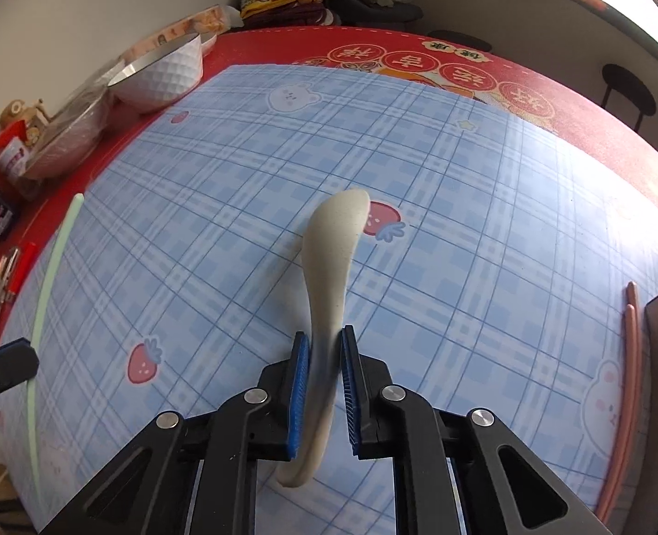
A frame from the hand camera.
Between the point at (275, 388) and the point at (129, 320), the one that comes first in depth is the point at (275, 388).
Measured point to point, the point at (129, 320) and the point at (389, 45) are 432 mm apart.
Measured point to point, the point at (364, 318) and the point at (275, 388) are 61 mm apart.
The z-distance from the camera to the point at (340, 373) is 117 mm.
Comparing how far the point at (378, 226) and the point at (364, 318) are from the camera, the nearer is the point at (364, 318).
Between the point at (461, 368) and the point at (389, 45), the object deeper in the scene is the point at (389, 45).
